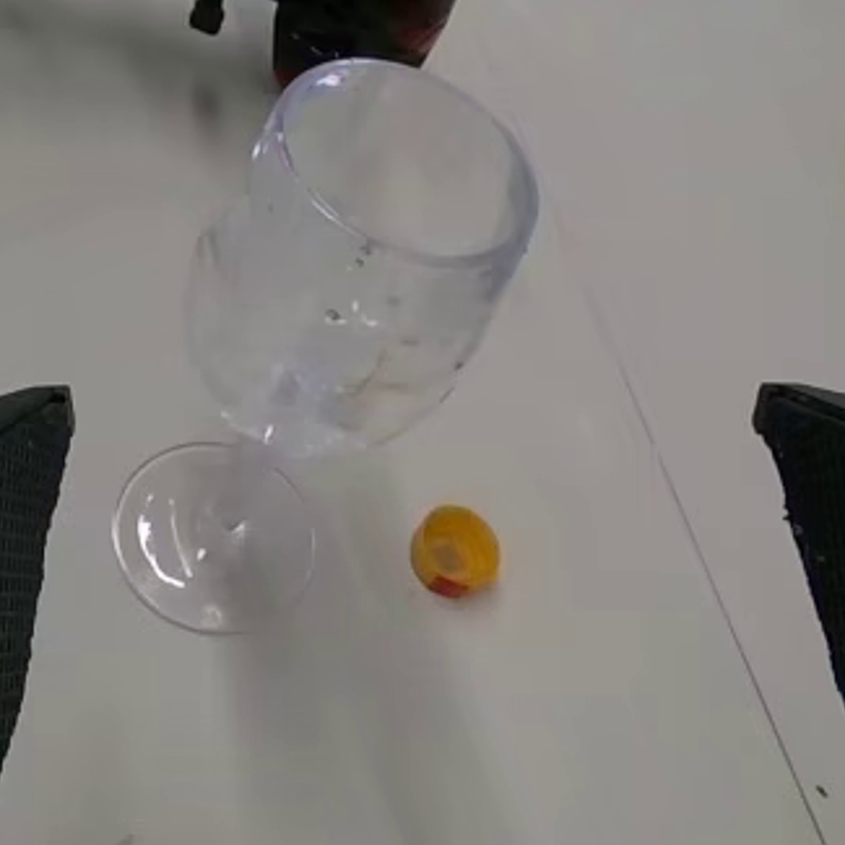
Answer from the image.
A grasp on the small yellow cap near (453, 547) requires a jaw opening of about 32 mm.
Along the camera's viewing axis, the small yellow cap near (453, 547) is 349 mm out.
